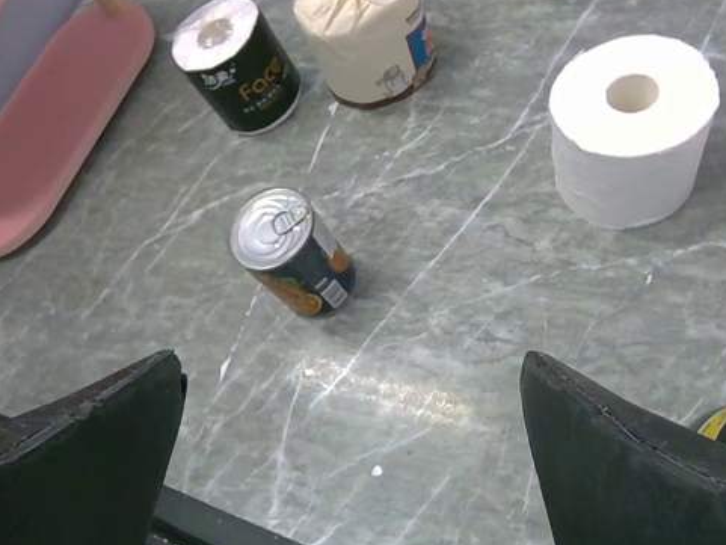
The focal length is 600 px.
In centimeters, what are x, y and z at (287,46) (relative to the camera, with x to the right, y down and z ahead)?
(-9.0, -27.0, 71.6)

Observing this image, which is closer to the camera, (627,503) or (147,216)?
(627,503)

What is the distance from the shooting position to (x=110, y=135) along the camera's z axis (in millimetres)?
751

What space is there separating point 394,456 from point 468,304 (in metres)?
0.141

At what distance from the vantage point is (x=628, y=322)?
0.456 metres

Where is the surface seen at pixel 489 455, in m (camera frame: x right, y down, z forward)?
(0.097, 0.140, 0.447)

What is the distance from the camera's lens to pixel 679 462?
76 mm

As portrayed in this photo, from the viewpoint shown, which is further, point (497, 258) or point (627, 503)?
point (497, 258)

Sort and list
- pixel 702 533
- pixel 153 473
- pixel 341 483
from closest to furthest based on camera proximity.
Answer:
pixel 702 533
pixel 153 473
pixel 341 483

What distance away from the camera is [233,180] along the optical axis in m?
0.651

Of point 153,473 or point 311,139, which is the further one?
point 311,139

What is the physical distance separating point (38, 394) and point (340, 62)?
458mm

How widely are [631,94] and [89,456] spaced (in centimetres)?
45.0

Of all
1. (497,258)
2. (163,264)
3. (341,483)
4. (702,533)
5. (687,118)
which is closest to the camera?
(702,533)

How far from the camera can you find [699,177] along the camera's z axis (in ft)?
1.600

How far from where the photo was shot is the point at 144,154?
2.349ft

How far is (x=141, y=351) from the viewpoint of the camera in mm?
595

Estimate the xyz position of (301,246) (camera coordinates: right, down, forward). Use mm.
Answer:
(-47, -19, 454)

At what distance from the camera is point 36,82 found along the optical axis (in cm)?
80.3

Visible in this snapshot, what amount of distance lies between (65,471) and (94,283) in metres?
0.615

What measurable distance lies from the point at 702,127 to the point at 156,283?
0.514m

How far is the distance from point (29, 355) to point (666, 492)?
698 millimetres

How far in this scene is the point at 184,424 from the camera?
54.3cm
